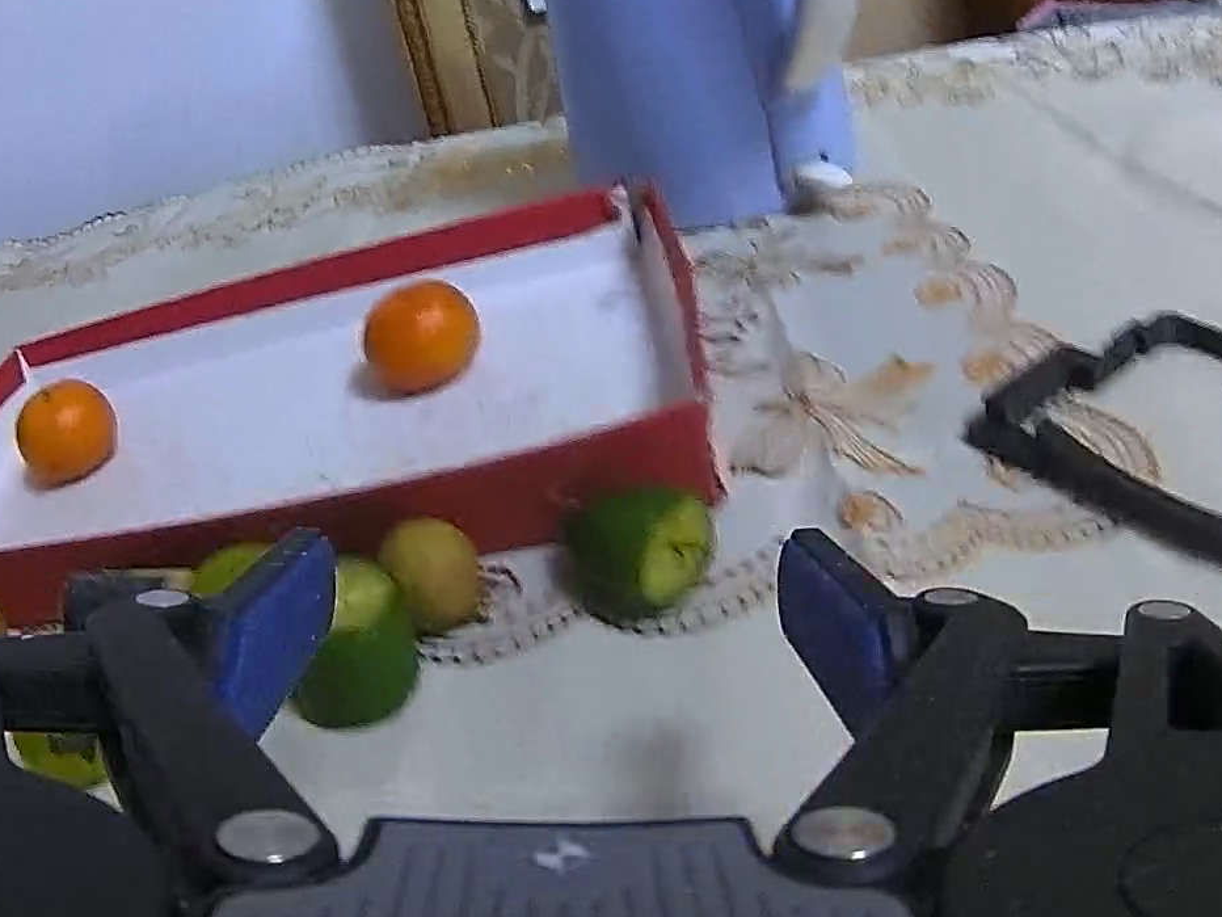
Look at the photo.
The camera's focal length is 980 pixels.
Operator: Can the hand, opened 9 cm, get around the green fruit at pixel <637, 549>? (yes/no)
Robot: Yes
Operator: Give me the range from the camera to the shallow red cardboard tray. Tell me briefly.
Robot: I'd say 38.1 cm.
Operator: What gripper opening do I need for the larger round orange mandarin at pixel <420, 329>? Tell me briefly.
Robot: Best guess: 4.4 cm.
